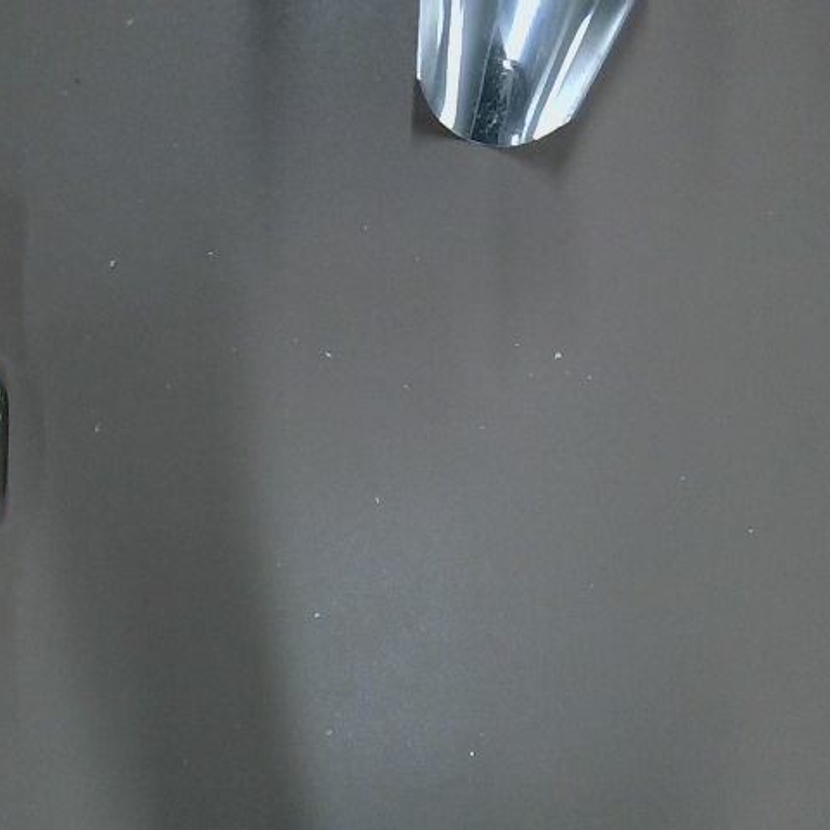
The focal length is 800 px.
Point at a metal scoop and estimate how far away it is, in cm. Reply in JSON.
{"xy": [507, 68], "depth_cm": 32.9}
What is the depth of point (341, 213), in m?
0.35
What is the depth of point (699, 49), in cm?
35.0
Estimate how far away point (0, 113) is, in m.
0.35
